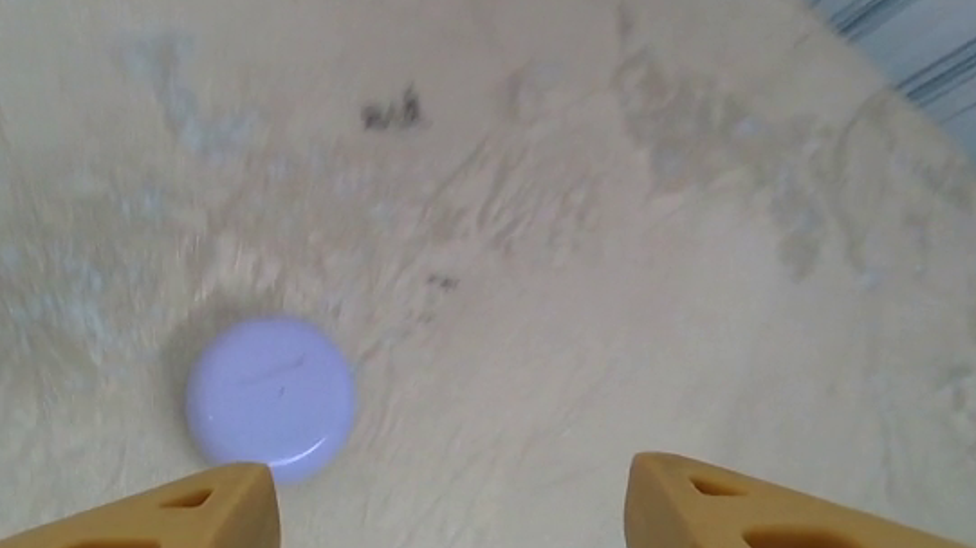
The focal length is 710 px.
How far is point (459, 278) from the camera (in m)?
0.269
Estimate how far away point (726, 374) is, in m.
0.307
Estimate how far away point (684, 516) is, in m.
0.072
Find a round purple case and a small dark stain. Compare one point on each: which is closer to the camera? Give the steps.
Round purple case: at (269, 395), depth: about 20.3 cm
Small dark stain: at (392, 114), depth: about 28.9 cm
Comparison: 20.3 < 28.9
Answer: round purple case
